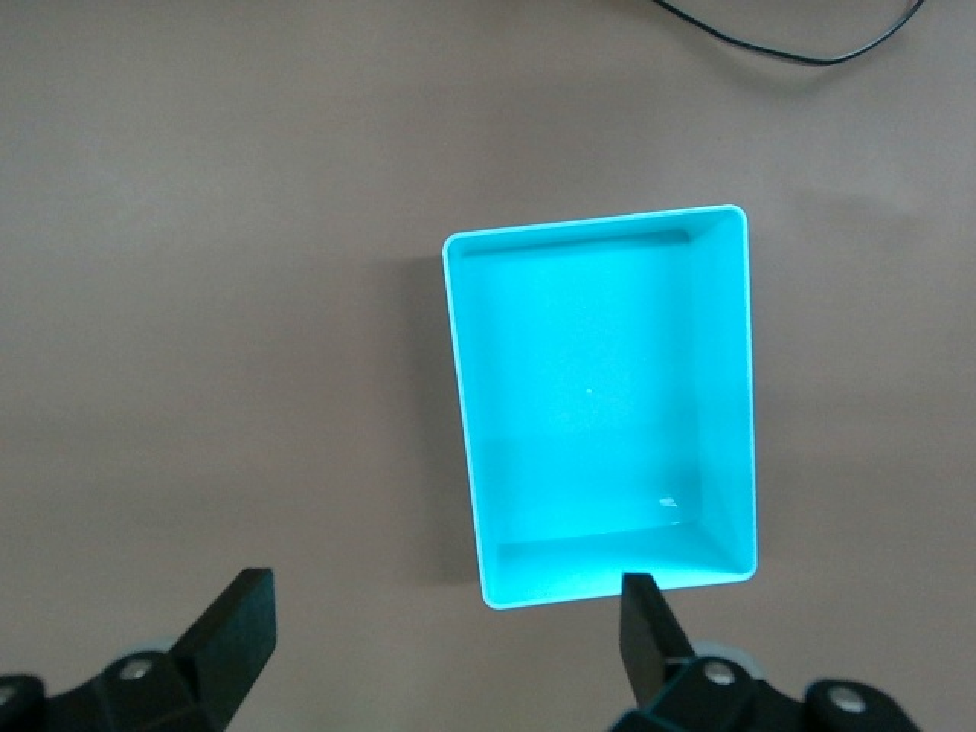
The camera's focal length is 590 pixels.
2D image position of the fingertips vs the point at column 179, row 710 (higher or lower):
higher
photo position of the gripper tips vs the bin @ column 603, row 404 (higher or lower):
lower
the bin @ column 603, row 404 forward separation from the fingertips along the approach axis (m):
0.42
